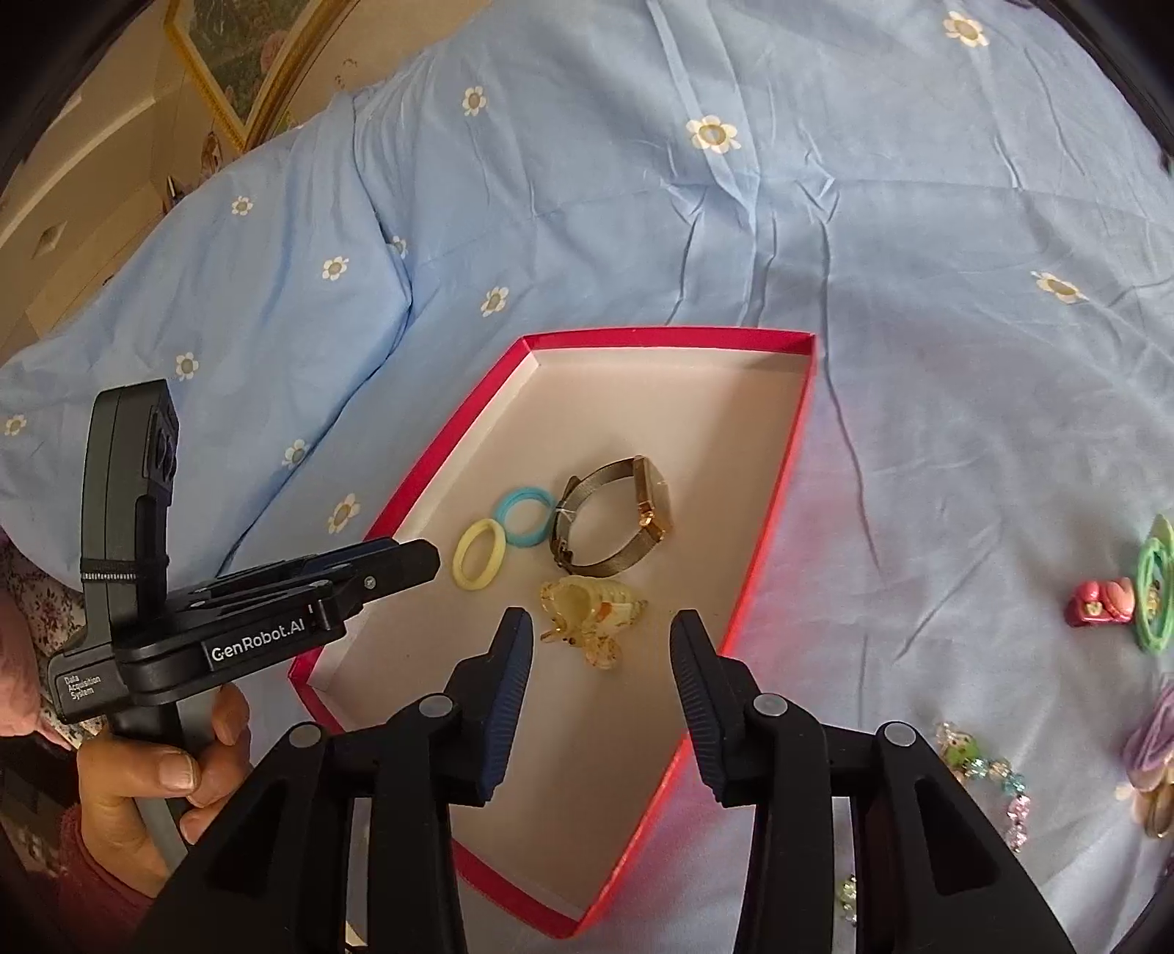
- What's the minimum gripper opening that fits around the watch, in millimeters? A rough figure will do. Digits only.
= 60
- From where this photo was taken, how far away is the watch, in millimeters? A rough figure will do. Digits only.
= 189
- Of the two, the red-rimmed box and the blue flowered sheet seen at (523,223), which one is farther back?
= blue flowered sheet
